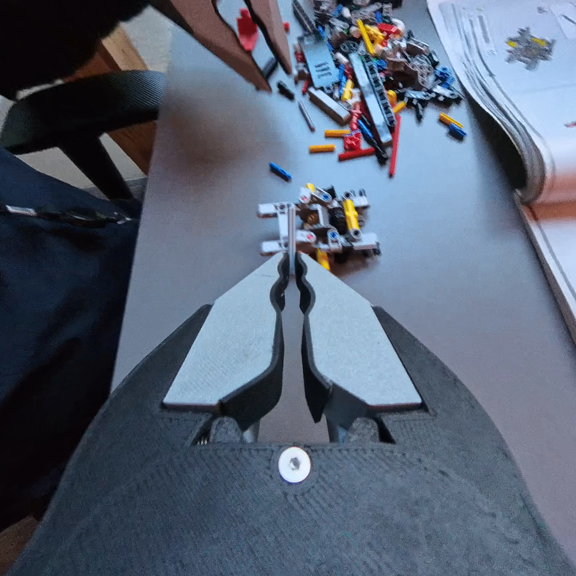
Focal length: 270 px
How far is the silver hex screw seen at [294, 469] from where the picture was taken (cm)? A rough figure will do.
The silver hex screw seen at [294, 469] sits about 5 centimetres away.
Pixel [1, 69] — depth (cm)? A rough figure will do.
Close to 28 centimetres.
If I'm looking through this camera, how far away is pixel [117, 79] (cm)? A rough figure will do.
34 centimetres from the camera.
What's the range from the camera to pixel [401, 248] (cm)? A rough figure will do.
20 centimetres from the camera.
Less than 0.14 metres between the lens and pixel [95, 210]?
no
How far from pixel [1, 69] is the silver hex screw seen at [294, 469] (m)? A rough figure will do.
Best guess: 0.46 metres.
